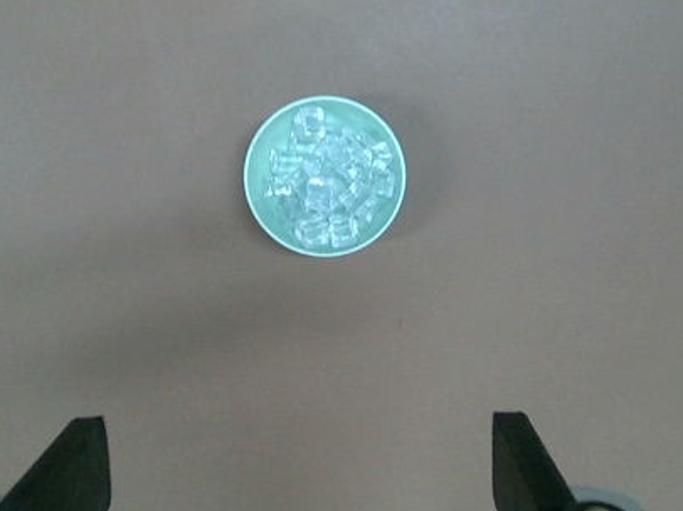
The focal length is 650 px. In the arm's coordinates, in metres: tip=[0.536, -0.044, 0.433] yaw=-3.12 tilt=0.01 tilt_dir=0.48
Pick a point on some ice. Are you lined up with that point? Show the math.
Ice: pixel (327, 185)
Where the gripper would land: (331, 202)
Gap right in the picture ≈ -0.004 m
Gap up in the picture ≈ 0.015 m
Picture right, in the arm's axes = (cos(yaw), sin(yaw)) = (cos(-3.12), sin(-3.12)) = (-1.000, -0.022)
Picture up, in the arm's axes = (-sin(yaw), cos(yaw)) = (0.022, -1.000)
Move = gap right × picture right + gap up × picture up = -0.004 × (-1.000, -0.022) + 0.015 × (0.022, -1.000) = (0.004, -0.015) m
New position = tip + move = (0.536, -0.044) + (0.004, -0.015) = (0.540, -0.059) m
Distance to move = √(0.004² + (-0.015)²) = 0.016 m
Lined up (within 0.02 m)? 0.016 < 0.02, so yes
